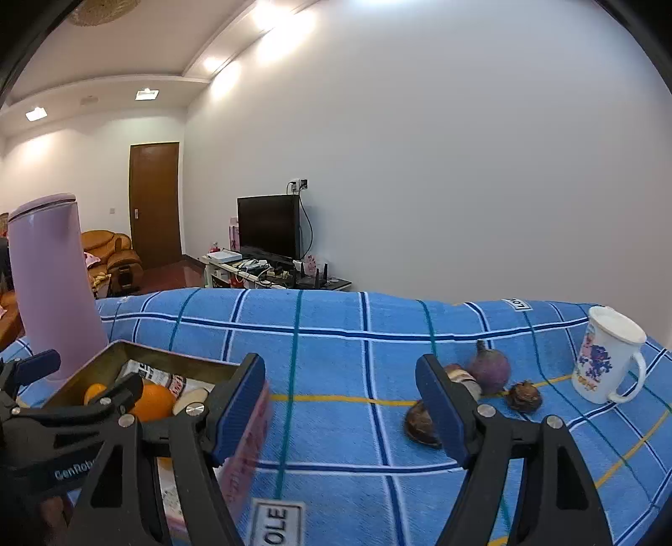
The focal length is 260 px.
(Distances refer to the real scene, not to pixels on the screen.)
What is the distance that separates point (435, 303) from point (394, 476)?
0.745ft

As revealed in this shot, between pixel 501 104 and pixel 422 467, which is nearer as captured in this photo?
pixel 422 467

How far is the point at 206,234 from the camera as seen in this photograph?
3.00 meters

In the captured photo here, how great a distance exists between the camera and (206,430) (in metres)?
0.07

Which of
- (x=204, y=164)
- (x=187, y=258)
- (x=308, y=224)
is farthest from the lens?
(x=187, y=258)

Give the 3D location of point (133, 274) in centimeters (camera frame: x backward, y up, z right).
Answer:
(-235.1, 17.5, -244.7)

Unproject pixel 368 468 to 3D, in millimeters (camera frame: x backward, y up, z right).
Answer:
(-159, -134, 22)

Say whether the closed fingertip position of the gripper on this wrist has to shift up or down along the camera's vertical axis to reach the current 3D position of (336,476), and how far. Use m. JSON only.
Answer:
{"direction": "down", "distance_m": 0.100}

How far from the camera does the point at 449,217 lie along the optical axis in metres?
1.16

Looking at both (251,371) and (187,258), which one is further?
(187,258)

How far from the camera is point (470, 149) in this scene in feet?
3.23

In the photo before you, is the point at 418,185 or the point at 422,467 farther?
the point at 418,185

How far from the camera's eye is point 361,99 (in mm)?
1254

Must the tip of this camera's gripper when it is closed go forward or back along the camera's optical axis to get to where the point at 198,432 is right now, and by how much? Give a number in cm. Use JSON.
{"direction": "back", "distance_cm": 6.5}

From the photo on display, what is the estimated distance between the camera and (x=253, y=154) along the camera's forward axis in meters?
2.04

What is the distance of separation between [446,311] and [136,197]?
175.87 inches

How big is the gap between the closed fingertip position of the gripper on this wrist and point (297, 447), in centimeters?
10.9

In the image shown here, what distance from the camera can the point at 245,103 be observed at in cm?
197.2

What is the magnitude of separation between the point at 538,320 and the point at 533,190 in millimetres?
945

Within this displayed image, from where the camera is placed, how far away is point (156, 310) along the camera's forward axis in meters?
0.29

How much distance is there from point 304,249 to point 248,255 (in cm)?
59.6

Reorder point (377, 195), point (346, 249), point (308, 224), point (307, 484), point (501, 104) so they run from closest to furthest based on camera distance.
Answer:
point (307, 484) < point (501, 104) < point (377, 195) < point (346, 249) < point (308, 224)

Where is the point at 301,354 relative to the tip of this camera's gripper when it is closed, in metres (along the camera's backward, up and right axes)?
(-0.142, -0.033, -0.042)

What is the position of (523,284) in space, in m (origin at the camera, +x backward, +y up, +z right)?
(-0.988, 0.022, 0.861)

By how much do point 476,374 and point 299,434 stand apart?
0.590 ft

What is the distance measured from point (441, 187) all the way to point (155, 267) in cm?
422.7

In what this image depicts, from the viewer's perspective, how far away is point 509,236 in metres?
0.98
